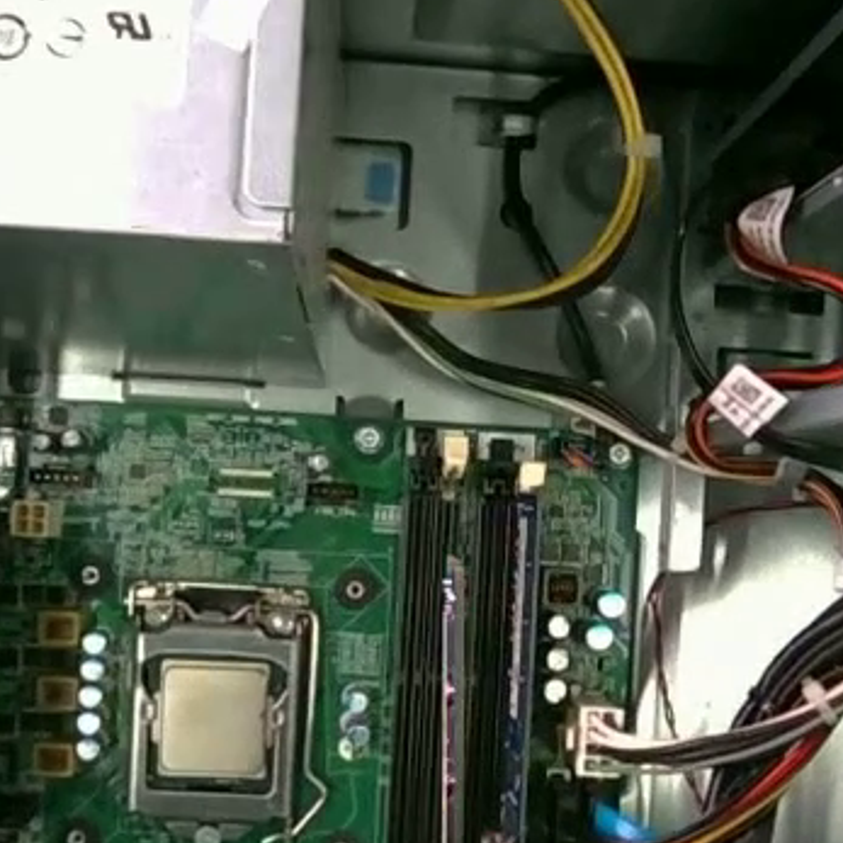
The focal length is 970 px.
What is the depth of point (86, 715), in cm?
26.6
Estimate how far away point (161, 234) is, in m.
0.134
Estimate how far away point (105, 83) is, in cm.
13.3
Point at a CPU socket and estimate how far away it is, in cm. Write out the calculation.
Pixel: (227, 652)
Endpoints: (223, 586), (223, 822)
Size in pixels = 822 - 586 = 236 px
True size ≈ 6.6 cm
Distance = focal length * true size / size in pixels = 970 * 6.6 / 236 = 27.1 cm
